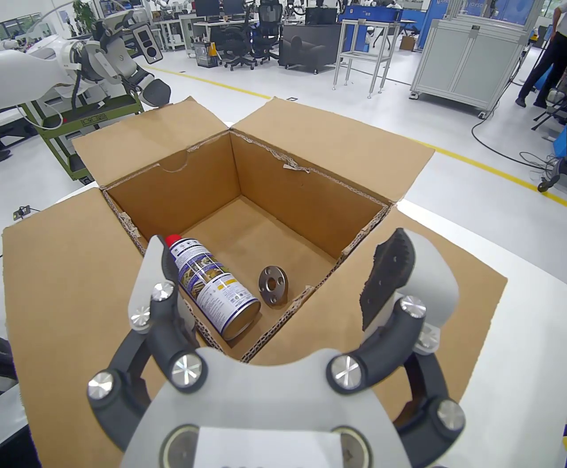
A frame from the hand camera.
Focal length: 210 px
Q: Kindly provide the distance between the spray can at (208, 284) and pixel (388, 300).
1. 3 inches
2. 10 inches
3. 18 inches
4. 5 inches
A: 2
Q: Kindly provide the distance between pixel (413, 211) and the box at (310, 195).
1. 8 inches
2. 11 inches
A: 2
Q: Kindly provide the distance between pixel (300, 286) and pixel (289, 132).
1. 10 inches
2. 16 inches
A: 1
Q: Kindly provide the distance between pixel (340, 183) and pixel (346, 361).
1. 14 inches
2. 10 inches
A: 2
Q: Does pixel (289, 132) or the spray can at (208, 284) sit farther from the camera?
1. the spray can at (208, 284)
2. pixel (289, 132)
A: 2
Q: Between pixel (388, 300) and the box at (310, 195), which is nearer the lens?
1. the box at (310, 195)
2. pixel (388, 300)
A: 2
